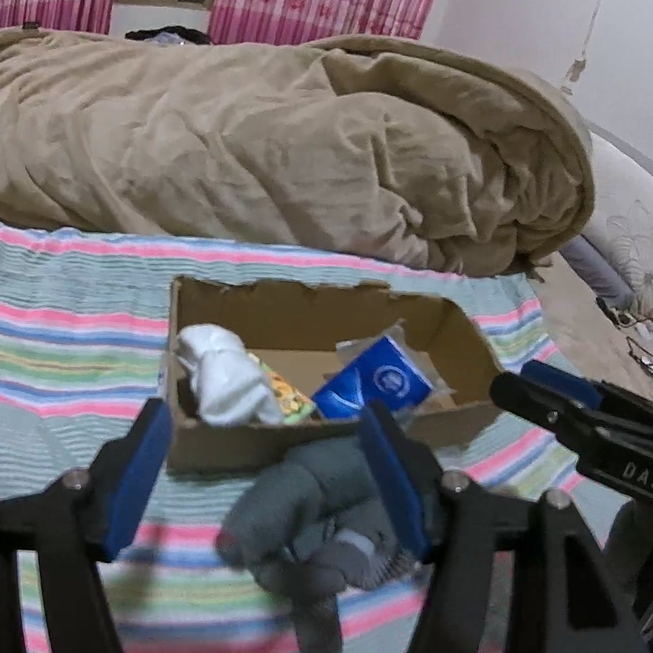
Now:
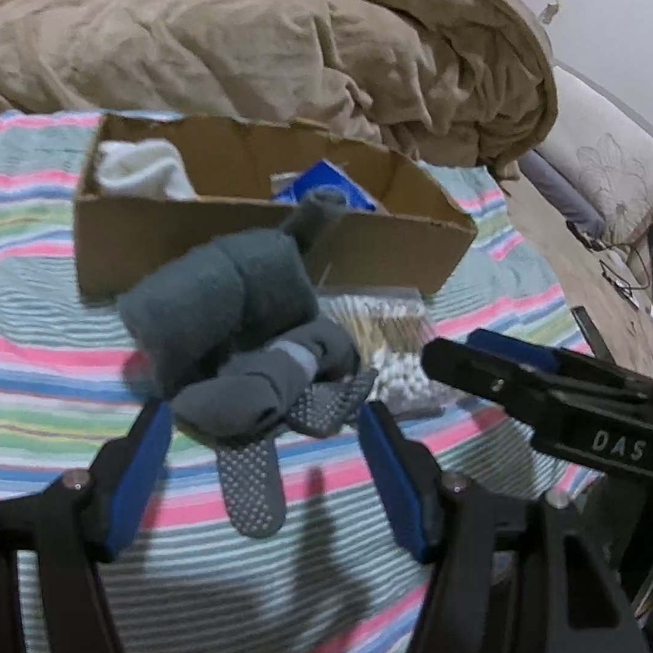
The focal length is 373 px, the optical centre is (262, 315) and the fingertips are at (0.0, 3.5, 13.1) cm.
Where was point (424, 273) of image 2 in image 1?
[464, 430]
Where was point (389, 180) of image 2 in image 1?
[438, 326]
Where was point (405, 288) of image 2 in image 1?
[447, 448]
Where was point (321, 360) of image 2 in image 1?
[379, 545]
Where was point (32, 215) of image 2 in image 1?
[103, 363]
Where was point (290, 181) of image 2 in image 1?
[353, 351]
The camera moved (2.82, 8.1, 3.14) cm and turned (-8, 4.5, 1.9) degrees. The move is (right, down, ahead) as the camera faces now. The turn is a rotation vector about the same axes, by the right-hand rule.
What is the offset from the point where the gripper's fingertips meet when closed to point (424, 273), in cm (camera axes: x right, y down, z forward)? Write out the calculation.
Match in image 1: (464, 430)
Lens distortion: too large to triangulate
Estimated depth ≈ 24.4 cm
Right of the camera ≈ 11.4 cm
Down from the camera ≈ -2.9 cm
From the fingertips = (right, down, depth) − fingertips = (11.4, -2.9, 24.4) − (0.0, 3.5, 13.1) = (11.4, -6.4, 11.3) cm
Would closing now pinch that exact spot? no
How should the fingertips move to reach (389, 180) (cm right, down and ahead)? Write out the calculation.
Match in image 1: (438, 326)
Lens distortion: too large to triangulate
Estimated depth ≈ 31.5 cm
Right of the camera ≈ 11.7 cm
Down from the camera ≈ -12.4 cm
From the fingertips = (right, down, depth) − fingertips = (11.7, -12.4, 31.5) − (0.0, 3.5, 13.1) = (11.7, -15.9, 18.4) cm
Would closing now pinch that exact spot? no
